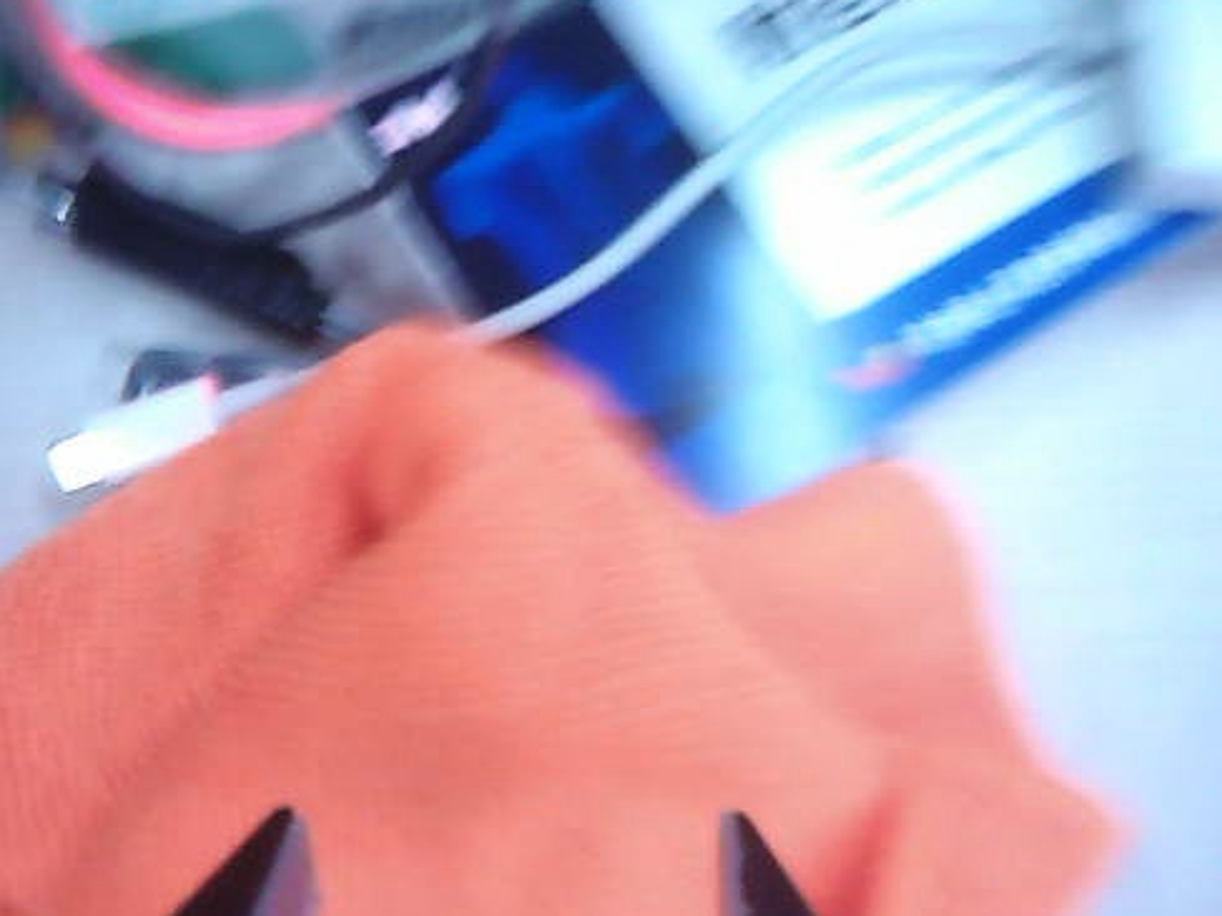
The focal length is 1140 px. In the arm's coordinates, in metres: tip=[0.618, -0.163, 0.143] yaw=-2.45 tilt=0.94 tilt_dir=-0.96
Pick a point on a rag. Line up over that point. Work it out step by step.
Rag: at (478, 696)
Going straight down, the gripper lands at: (493, 847)
Gap right in the picture ≈ -0.003 m
Gap up in the picture ≈ 0.015 m
Picture right, in the arm's axes = (cos(yaw), sin(yaw)) = (cos(-2.45), sin(-2.45)) = (-0.770, -0.638)
Picture up, in the arm's axes = (-sin(yaw), cos(yaw)) = (0.638, -0.770)
Move = gap right · picture right + gap up · picture up = -0.003 · (-0.770, -0.638) + 0.015 · (0.638, -0.770) = (0.012, -0.010) m
Target = tip + move = (0.618, -0.163) + (0.012, -0.010) = (0.630, -0.173) m
Length of the move = √(0.012² + (-0.010)²) = 0.016 m
Lined up before moving (within 0.02 m)? 0.016 < 0.02, so yes
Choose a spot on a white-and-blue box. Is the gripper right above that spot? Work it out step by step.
White-and-blue box: at (927, 191)
Going straight down, the gripper lands at: (493, 847)
Gap right in the picture ≈ 0.068 m
Gap up in the picture ≈ 0.107 m
Picture right, in the arm's axes = (cos(yaw), sin(yaw)) = (cos(-2.45), sin(-2.45)) = (-0.770, -0.638)
Picture up, in the arm's axes = (-sin(yaw), cos(yaw)) = (0.638, -0.770)
Move = gap right · picture right + gap up · picture up = 0.068 · (-0.770, -0.638) + 0.107 · (0.638, -0.770) = (0.016, -0.126) m
Target = tip + move = (0.618, -0.163) + (0.016, -0.126) = (0.634, -0.289) m
Length of the move = √(0.016² + (-0.126)²) = 0.127 m
Lined up (within 0.02 m)? 0.127 ≥ 0.02, so no
